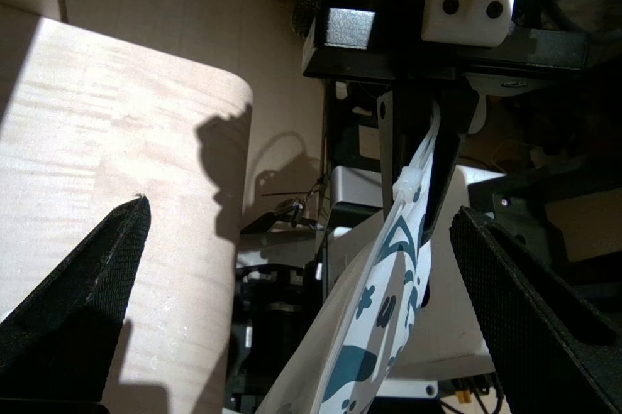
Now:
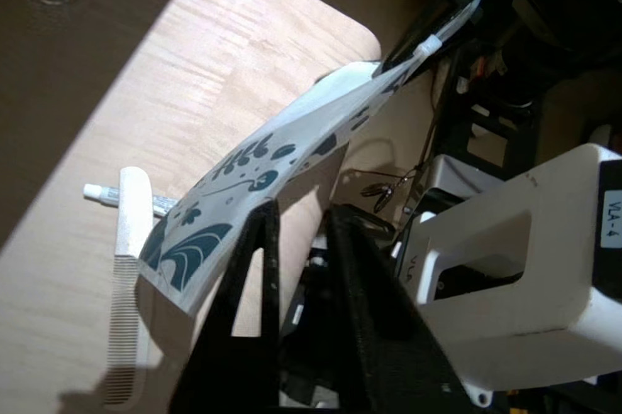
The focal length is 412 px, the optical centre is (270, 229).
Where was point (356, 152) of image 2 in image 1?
[265, 152]
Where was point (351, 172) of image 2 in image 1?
[265, 174]
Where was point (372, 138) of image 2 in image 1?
[276, 134]
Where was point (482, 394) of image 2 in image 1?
[429, 386]
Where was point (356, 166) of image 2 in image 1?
[269, 166]
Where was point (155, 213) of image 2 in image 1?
hidden
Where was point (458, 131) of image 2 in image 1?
[348, 137]
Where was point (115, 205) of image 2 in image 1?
hidden
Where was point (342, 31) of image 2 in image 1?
[206, 83]
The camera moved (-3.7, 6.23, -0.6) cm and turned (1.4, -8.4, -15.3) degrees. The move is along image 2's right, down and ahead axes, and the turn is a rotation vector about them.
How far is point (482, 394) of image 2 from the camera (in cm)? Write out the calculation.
Match in image 1: (429, 386)
Lens distortion: small
Corrected for the turn = (429, 386) rotated by (-1.4, 8.4, 15.3) degrees = (451, 456)
Shift in y = 456 − 394 = 62 px
Pixels from centre = 456 − 229 = 227 px
Depth = (focal length × move down − pixels from centre × move ahead) ÷ shift = (412 × 6.23 − 227 × (-0.6)) ÷ 62 = (2566.76 − (-136.2)) ÷ 62 = 2702.96 ÷ 62 = 43.6 cm
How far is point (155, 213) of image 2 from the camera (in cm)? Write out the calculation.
Match in image 1: hidden, so can't triangulate
Depth by eye ≈ 29.6 cm
